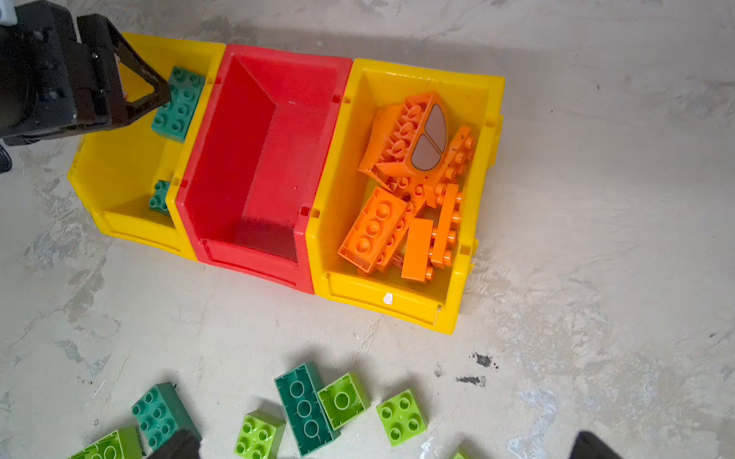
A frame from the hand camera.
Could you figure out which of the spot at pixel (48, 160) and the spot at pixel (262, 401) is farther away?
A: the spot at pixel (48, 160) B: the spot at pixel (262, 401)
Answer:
A
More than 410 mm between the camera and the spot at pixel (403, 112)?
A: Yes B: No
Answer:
B
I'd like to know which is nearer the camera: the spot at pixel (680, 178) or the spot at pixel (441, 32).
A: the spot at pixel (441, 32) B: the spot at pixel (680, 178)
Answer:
B
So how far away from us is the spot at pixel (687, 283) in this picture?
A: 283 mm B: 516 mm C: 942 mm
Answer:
A
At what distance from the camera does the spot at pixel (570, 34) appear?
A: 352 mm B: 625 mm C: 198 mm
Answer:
A
